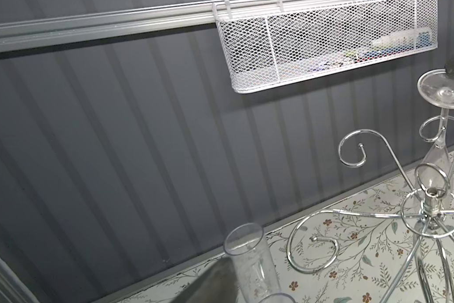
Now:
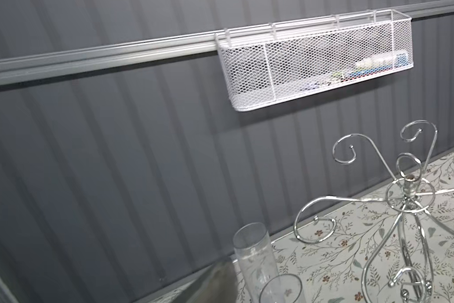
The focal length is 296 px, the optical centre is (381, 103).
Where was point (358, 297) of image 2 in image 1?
[366, 299]
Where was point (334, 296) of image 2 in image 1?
[340, 295]
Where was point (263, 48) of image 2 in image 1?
[265, 21]
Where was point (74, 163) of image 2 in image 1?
[66, 142]
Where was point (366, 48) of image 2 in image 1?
[384, 24]
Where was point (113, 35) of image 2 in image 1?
[99, 2]
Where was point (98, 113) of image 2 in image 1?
[89, 89]
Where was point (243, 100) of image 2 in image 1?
[243, 80]
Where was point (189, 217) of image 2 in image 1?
[192, 200]
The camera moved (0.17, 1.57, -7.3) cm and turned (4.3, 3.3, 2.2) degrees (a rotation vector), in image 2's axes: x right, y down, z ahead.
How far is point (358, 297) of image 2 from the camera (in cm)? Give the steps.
Match in image 1: (366, 299)
Lens distortion: small, but non-square pixels can throw off triangulation
Estimated depth ≈ 57.5 cm
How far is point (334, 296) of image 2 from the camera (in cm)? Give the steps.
Match in image 1: (340, 295)
Lens distortion: small, but non-square pixels can throw off triangulation
Estimated depth ≈ 58.2 cm
